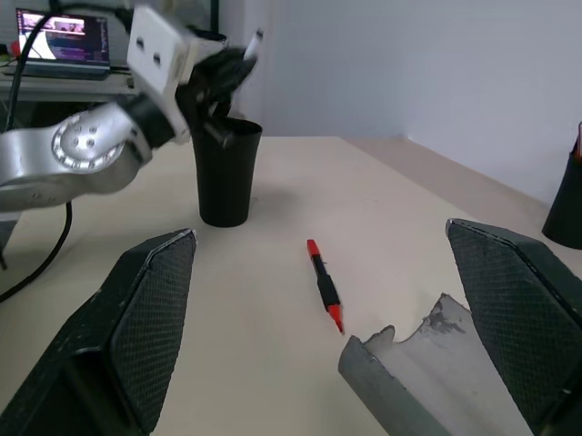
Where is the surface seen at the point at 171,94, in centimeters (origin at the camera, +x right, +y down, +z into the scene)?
(-9.1, -9.5, 28.0)

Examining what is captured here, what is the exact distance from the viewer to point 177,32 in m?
0.251

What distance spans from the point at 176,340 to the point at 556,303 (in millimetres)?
76

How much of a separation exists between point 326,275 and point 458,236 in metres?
0.267

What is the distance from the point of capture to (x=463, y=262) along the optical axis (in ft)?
0.303

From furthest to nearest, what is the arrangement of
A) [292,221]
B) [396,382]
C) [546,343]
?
1. [292,221]
2. [396,382]
3. [546,343]

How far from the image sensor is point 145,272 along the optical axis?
0.227 ft

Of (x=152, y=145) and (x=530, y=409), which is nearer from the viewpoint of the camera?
(x=530, y=409)

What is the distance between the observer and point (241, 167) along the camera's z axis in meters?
0.397

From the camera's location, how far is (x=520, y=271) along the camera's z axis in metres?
0.070

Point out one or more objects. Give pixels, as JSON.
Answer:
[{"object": "black cup", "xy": [224, 175]}]

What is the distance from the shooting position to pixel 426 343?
11.84 inches

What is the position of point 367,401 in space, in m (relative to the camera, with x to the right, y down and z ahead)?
(0.055, 0.127, 0.244)

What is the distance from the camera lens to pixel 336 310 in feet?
1.035

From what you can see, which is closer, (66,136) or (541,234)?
(66,136)

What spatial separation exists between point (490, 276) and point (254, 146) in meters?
0.340

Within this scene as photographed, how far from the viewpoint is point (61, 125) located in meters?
0.284

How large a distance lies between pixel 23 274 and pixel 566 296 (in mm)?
389
